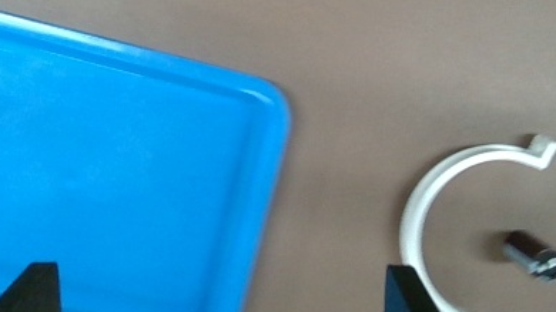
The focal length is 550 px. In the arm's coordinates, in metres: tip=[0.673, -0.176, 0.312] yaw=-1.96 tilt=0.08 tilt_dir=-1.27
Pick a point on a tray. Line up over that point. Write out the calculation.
Tray: pixel (67, 165)
Going straight down, the gripper lands at: (224, 143)
Offset right in the picture: about -0.136 m
Offset up in the picture: about -0.017 m
Picture right, in the arm's axes = (cos(yaw), sin(yaw)) = (cos(-1.96), sin(-1.96)) = (-0.379, -0.925)
Picture up, in the arm's axes = (-sin(yaw), cos(yaw)) = (0.925, -0.379)
Move = offset right * picture right + offset up * picture up = -0.136 * (-0.379, -0.925) + (-0.017) * (0.925, -0.379) = (0.036, 0.132) m
Target = tip + move = (0.673, -0.176) + (0.036, 0.132) = (0.709, -0.044) m
Length of the move = sqrt(0.036^2 + 0.132^2) = 0.137 m
Lined up before moving (within 0.02 m)? 0.137 >= 0.02, so no
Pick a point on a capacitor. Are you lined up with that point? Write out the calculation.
Capacitor: pixel (533, 254)
Going straight down, the gripper lands at: (224, 143)
Offset right in the picture: about 0.257 m
Offset up in the picture: about -0.095 m
Picture right, in the arm's axes = (cos(yaw), sin(yaw)) = (cos(-1.96), sin(-1.96)) = (-0.379, -0.925)
Picture up, in the arm's axes = (-sin(yaw), cos(yaw)) = (0.925, -0.379)
Move = offset right * picture right + offset up * picture up = 0.257 * (-0.379, -0.925) + (-0.095) * (0.925, -0.379) = (-0.185, -0.202) m
Target = tip + move = (0.673, -0.176) + (-0.185, -0.202) = (0.488, -0.378) m
Length of the move = sqrt((-0.185)^2 + (-0.202)^2) = 0.274 m
Lined up (within 0.02 m)? 0.274 >= 0.02, so no
